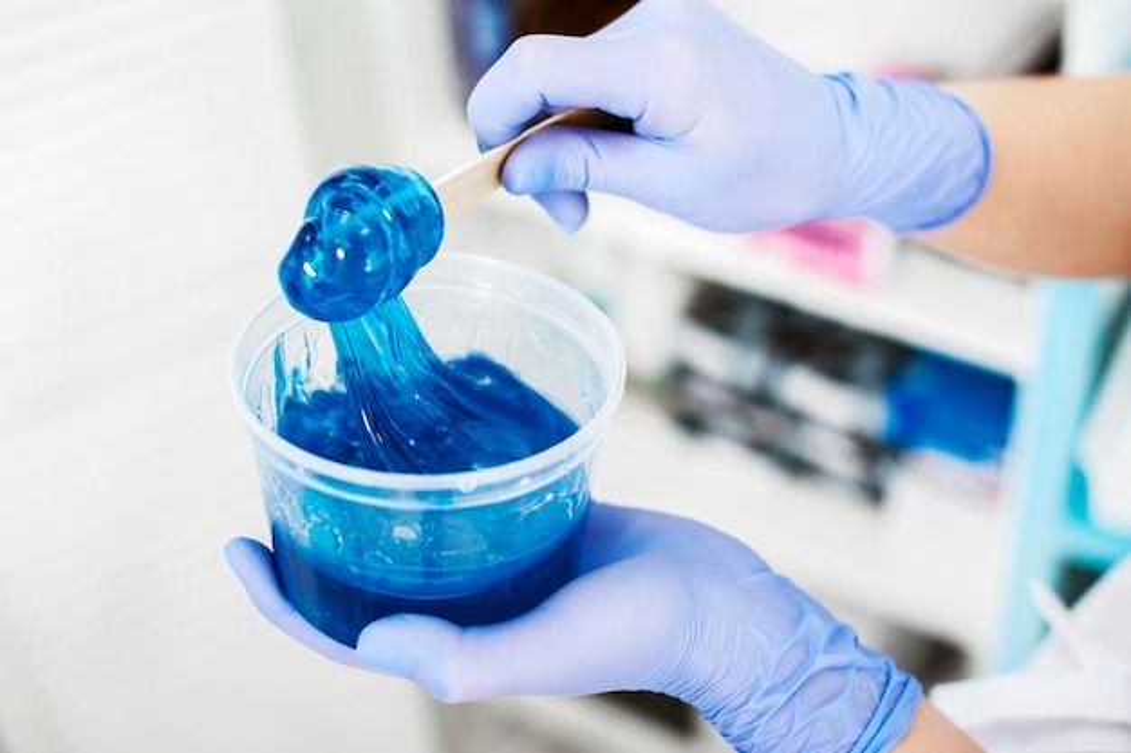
**please estimate depth for the spot at (x=345, y=237)**
519 millimeters

**Camera distance of the plastic container?**
522 millimeters

**Tell me the distance from the viewpoint to the glossy blue gel at (x=411, y=425).**
557 millimeters

**In this picture, how far from the camera is the wooden stick?**
581 millimeters

